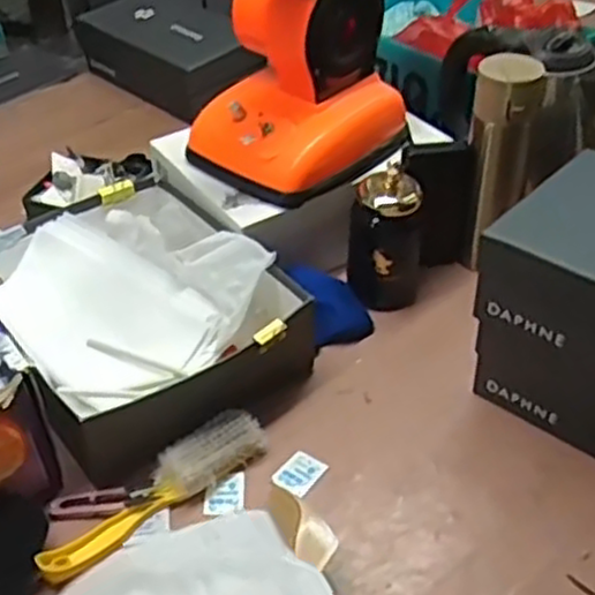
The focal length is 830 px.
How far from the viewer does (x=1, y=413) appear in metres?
0.662

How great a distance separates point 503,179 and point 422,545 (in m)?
0.413

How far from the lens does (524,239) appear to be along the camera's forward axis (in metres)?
0.706

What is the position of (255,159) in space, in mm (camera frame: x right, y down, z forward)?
(-45, -145, 884)

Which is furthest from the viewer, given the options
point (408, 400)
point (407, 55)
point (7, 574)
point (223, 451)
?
point (407, 55)

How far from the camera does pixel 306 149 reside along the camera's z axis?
0.882 m

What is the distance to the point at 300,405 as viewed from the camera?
0.832 metres

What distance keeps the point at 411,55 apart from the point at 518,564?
683mm

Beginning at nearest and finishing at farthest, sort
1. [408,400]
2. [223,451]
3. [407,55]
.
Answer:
[223,451] < [408,400] < [407,55]

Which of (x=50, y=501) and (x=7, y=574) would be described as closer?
(x=7, y=574)

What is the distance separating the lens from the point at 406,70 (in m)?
1.122

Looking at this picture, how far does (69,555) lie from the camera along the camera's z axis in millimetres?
686

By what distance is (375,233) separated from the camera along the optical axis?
0.875 metres

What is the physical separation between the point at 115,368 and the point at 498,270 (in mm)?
385

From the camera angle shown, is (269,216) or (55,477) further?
(269,216)

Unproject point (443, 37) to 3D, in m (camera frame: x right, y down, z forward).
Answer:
(0.184, -0.329, 1.083)

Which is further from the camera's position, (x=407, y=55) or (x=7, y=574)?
(x=407, y=55)

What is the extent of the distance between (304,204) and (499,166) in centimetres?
21.0

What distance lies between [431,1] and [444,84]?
11.99 inches

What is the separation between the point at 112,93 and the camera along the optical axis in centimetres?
137.9

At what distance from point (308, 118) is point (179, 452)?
1.243 ft

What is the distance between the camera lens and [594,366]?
2.340 ft

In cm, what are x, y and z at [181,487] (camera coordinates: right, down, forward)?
(-10.3, 16.9, 73.2)
